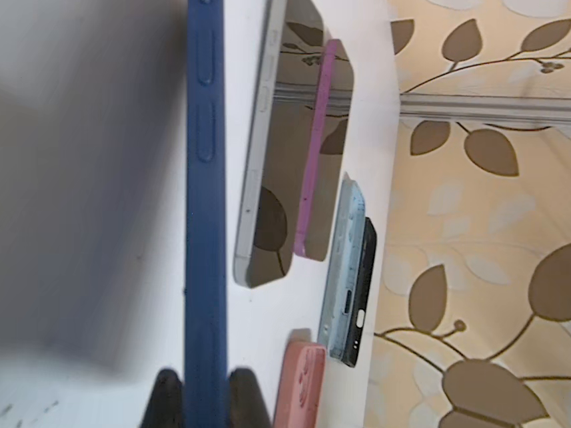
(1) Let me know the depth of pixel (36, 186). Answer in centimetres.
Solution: 9.6cm.
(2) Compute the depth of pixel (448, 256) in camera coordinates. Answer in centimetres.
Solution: 85.3cm.
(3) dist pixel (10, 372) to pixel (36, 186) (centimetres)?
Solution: 4.0cm.
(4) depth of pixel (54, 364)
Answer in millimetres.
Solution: 111mm.
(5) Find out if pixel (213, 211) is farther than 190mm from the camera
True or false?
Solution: False.
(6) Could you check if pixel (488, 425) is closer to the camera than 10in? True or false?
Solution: False.
